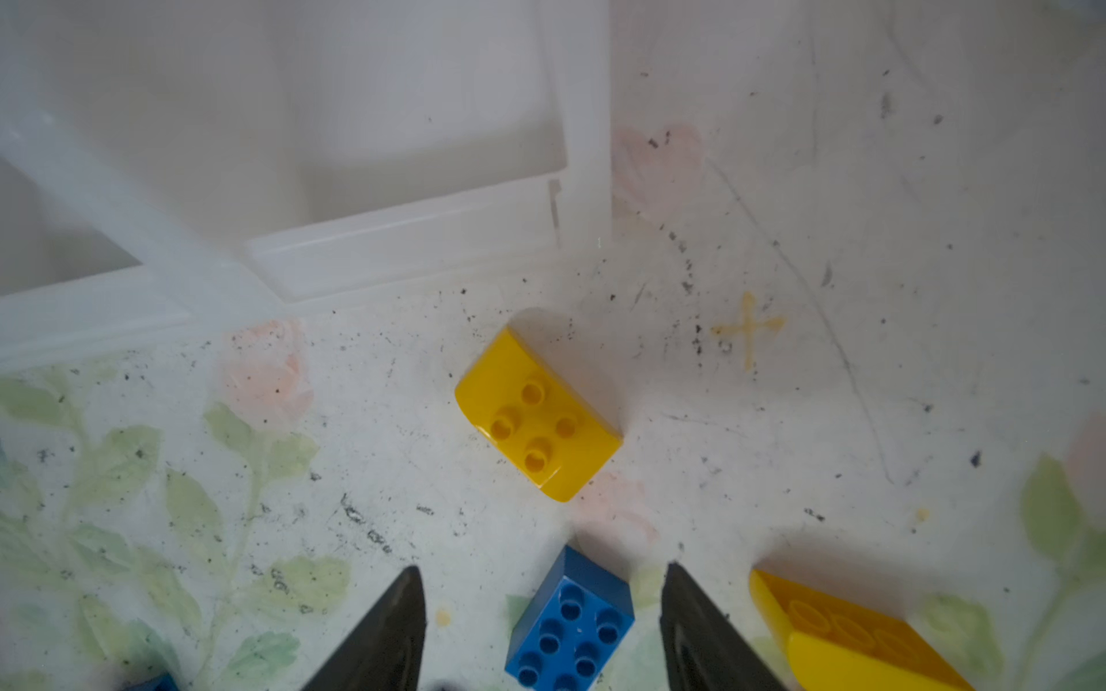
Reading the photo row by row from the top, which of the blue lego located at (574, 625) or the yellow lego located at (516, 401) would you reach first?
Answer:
the yellow lego
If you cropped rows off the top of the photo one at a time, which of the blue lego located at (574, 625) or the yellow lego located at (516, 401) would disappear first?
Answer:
the yellow lego
